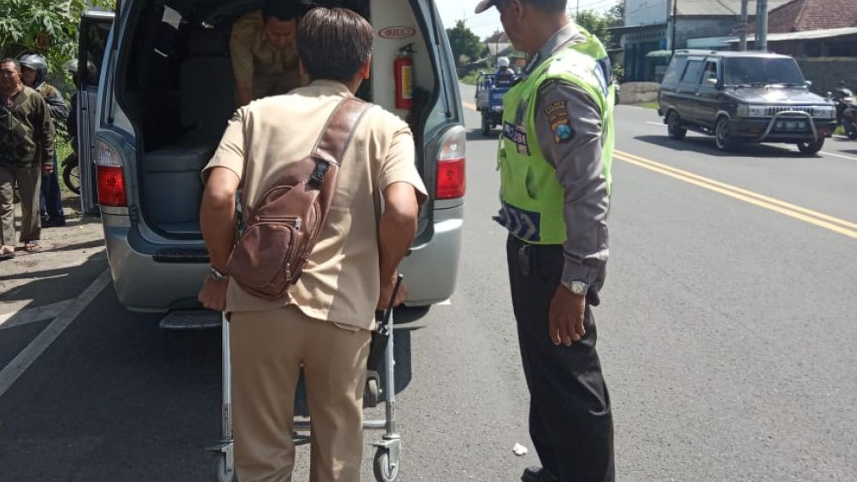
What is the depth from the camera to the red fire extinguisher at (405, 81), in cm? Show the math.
Opposite edges: (405, 44), (405, 110)
True size across the view: about 37.2 cm
Apparent size = 110 - 44 = 66 px
Focal length: about 850 px
Distance from the camera = focal length * true size / apparent size = 850 * 37.2 / 66 = 479.1 cm
